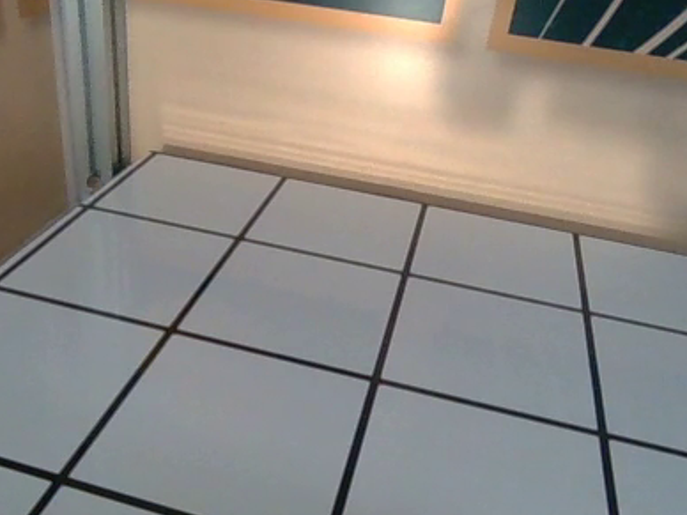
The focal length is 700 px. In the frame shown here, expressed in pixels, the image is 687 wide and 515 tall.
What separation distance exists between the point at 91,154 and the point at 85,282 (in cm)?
18.8

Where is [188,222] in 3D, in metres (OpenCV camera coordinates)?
(-0.095, -0.021, 0.426)

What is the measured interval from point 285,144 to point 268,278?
160mm

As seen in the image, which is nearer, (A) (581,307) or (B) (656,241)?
(A) (581,307)

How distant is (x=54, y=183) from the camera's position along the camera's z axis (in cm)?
48.5

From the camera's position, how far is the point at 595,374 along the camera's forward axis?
1.116ft

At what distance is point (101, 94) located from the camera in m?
0.50

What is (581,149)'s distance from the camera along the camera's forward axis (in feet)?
1.55

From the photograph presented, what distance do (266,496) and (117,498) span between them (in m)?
0.05

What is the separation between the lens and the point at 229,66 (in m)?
0.49

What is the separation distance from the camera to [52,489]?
236 mm

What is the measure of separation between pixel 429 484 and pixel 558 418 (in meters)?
0.08

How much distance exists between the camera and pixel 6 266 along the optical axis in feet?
1.17

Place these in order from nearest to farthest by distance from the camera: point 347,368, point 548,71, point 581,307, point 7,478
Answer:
point 7,478, point 347,368, point 581,307, point 548,71

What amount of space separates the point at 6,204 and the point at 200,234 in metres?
0.13

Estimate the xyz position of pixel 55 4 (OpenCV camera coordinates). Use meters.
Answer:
(-0.189, -0.166, 0.456)

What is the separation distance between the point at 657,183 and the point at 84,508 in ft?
1.31

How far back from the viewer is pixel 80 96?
0.49 meters

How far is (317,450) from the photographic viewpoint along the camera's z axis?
27.2 cm

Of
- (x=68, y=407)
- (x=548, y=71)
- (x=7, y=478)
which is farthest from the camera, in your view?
(x=548, y=71)

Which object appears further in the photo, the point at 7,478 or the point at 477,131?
the point at 477,131

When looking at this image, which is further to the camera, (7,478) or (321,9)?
(321,9)

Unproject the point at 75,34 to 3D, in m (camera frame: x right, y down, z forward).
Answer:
(-0.182, -0.151, 0.471)
